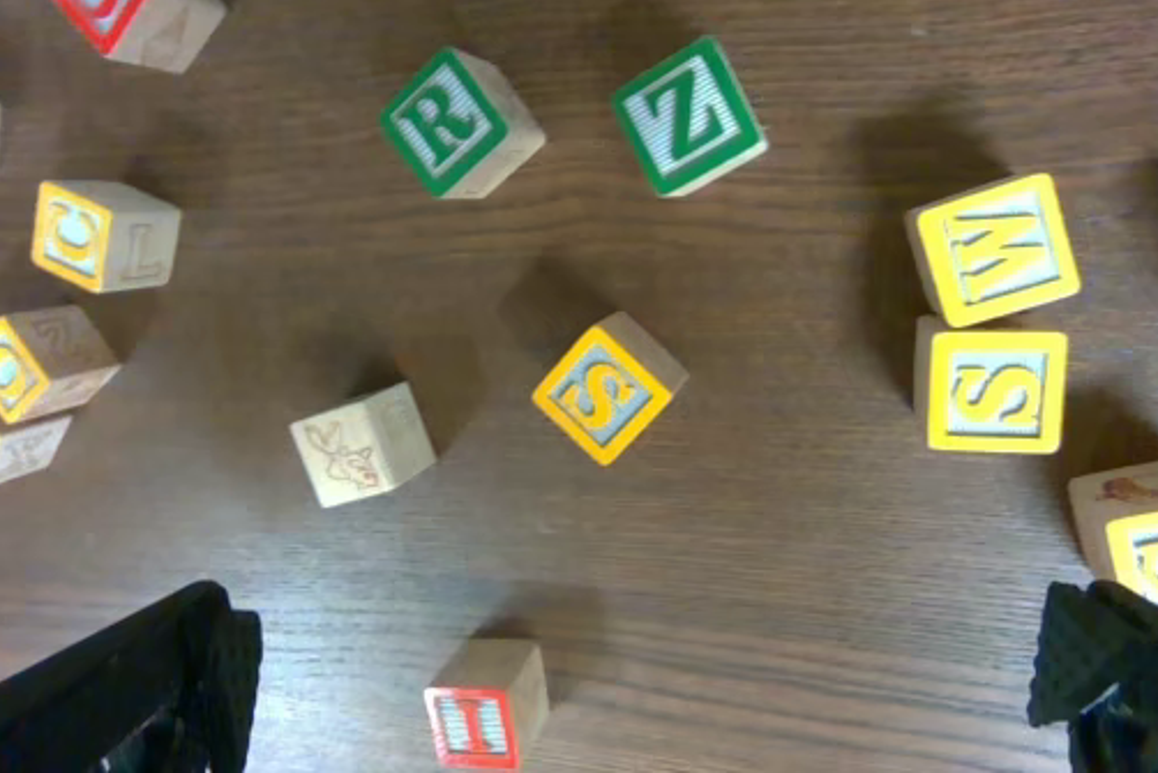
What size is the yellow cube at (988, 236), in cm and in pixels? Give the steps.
True size ≈ 3.1 cm
Endpoints: (975, 191), (1011, 313)
Size in pixels = √((1011 - 975)² + (313 - 191)²) = 127 px
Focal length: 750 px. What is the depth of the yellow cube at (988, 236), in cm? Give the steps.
Distance from the camera = focal length × true size / size in pixels = 750 × 3.1 / 127 = 18.3 cm
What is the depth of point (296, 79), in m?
0.251
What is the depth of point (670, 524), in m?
0.248
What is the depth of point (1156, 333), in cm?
20.0
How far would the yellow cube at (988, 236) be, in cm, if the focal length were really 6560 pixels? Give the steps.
Distance from the camera = focal length × true size / size in pixels = 6560 × 3.1 / 127 = 160.1 cm
